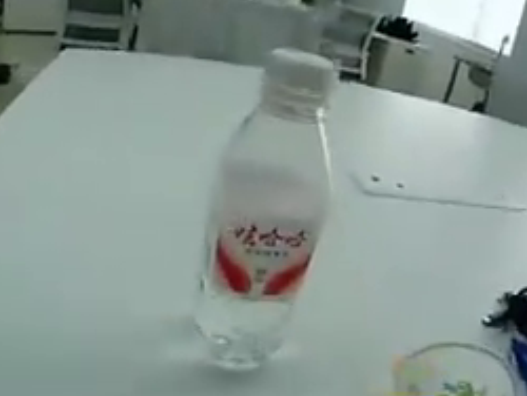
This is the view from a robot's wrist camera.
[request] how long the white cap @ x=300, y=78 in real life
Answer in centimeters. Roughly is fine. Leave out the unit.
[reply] 3
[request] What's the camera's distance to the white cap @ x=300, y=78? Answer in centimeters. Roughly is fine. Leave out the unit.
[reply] 17
